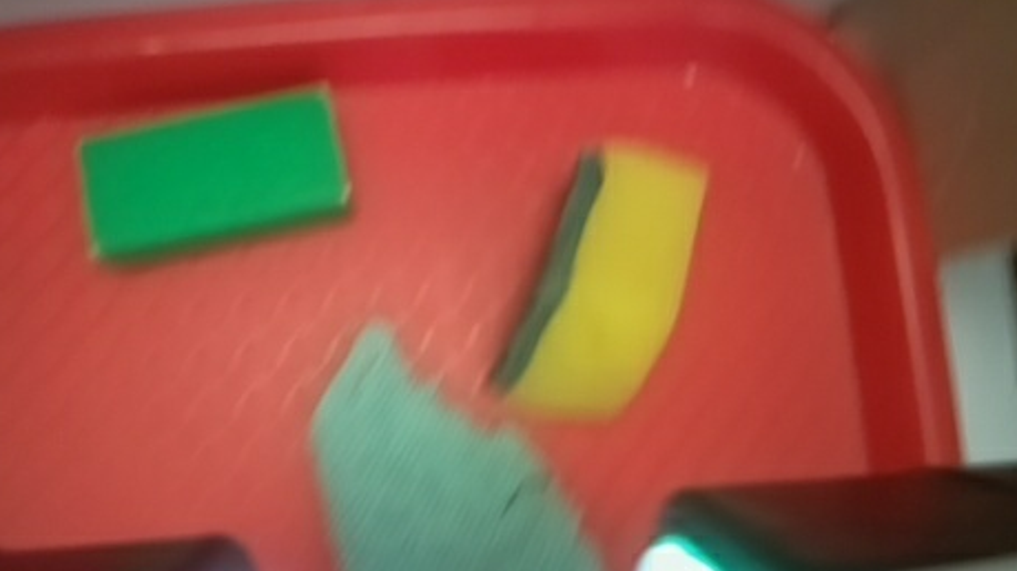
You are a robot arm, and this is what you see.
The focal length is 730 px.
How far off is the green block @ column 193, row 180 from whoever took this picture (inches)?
6.5 in
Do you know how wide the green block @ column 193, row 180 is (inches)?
1.2 in
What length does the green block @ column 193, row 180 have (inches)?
2.3 in
